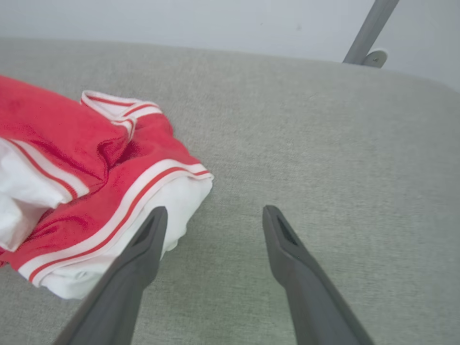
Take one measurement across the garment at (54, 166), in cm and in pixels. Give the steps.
Real size ≈ 12.1 cm
Edges: (35, 285), (66, 98)
Apparent size = √((66 − 35)² + (285 − 98)²) = 190 px
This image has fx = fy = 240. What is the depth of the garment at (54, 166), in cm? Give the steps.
Depth = focal length × real size / apparent size = 240 × 12.1 / 190 = 15.3 cm
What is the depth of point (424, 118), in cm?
25.0
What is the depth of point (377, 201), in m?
0.20
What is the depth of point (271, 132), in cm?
22.4
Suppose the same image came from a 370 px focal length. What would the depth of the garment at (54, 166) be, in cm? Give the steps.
Depth = focal length × real size / apparent size = 370 × 12.1 / 190 = 23.6 cm
